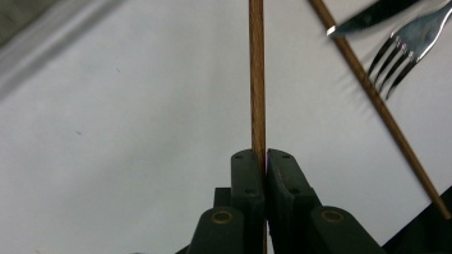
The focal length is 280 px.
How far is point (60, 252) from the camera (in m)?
0.16
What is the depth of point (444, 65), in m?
0.17
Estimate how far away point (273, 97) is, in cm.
17.0
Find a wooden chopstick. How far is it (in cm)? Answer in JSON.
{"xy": [436, 197], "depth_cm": 16.7}
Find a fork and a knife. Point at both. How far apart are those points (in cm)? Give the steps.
Fork: pixel (413, 40), depth: about 16.9 cm
Knife: pixel (368, 15), depth: about 17.0 cm
Gap in the image plane: about 3.1 cm
Depth gap = 17.0 - 16.9 = 0.1 cm
Distance = sqrt(gap in the image plane^2 + depth gap^2) = sqrt(3.1^2 + 0.1^2) = 3.1 cm
